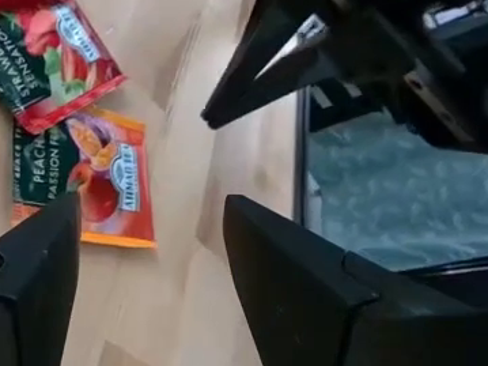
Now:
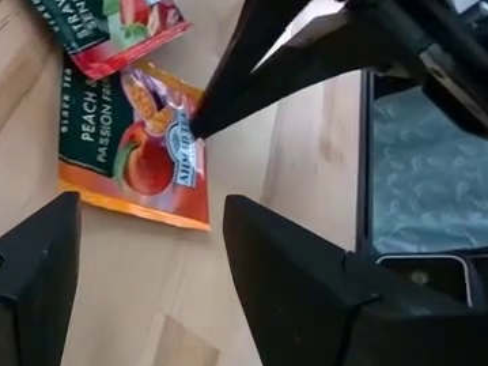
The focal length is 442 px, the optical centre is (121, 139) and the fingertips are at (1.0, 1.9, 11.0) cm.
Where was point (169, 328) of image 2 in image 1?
[108, 351]
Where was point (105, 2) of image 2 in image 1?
[47, 62]
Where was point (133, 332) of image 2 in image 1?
[75, 355]
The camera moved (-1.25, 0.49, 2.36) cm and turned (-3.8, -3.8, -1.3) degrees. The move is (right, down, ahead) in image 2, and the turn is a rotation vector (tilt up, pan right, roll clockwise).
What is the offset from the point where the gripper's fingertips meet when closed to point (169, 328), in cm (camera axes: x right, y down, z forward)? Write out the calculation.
Match in image 1: (108, 351)
Lens distortion: small
With the camera's turn undone = (108, 351) rotated by (3.8, 3.8, 1.3) degrees = (133, 316)
Disparity in x = 133 - 169 = -36 px
Pixels from centre = 133 - 121 = 12 px
Depth = (focal length · move right - pixels from centre · move ahead) / disparity = (442 · (-1.25) - 12 · 2.36) / (-36) = (-552.5 - 28.32) / (-36) = -580.82 / (-36) = 16.1 cm
Right of the camera = (x - centre x) · depth / focal length = (169 - 121) · 16.1 / 442 = 1.7 cm
Down from the camera = (y - centre y) · depth / focal length = (328 - 139) · 16.1 / 442 = 6.9 cm
Offset = (right, down, depth) - fingertips = (1.7, 6.9, 16.1) - (1.0, 1.9, 11.0) = (0.7, 5.0, 5.1) cm
Would closing now pinch that exact spot? no
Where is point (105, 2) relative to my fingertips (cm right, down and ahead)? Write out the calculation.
Match in image 1: (47, 62)
Lens distortion: small
With the camera's turn undone = (47, 62) rotated by (3.8, 3.8, 1.3) degrees = (78, 31)
Disparity in y = 31 - 2 = 29 px
Pixels from centre = 31 - 139 = -108 px
Depth = (focal length · move down - pixels from centre · move ahead) / disparity = (442 · 0.49 - (-108) · 2.36) / 29 = (216.58 - (-254.88)) / 29 = 471.46 / 29 = 16.3 cm
Right of the camera = (x - centre x) · depth / focal length = (105 - 121) · 16.3 / 442 = -0.6 cm
Down from the camera = (y - centre y) · depth / focal length = (2 - 139) · 16.3 / 442 = -5.1 cm
Offset = (right, down, depth) - fingertips = (-0.6, -5.1, 16.3) - (1.0, 1.9, 11.0) = (-1.6, -7.0, 5.3) cm
Would closing now pinch that exact spot? no
